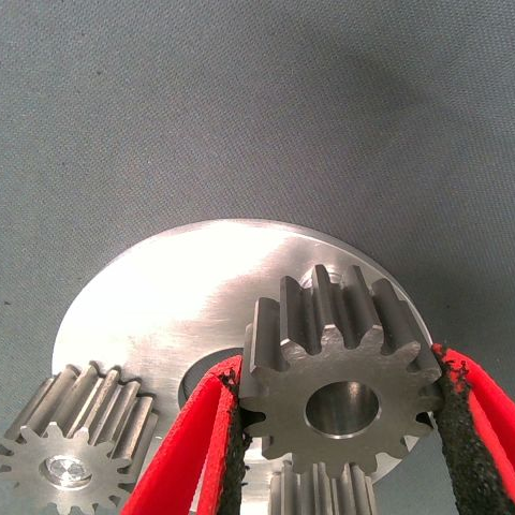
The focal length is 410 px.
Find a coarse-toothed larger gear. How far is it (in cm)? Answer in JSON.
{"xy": [340, 374], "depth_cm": 7.8}
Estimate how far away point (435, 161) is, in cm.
12.2
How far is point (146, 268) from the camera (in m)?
0.126
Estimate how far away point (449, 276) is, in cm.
13.8
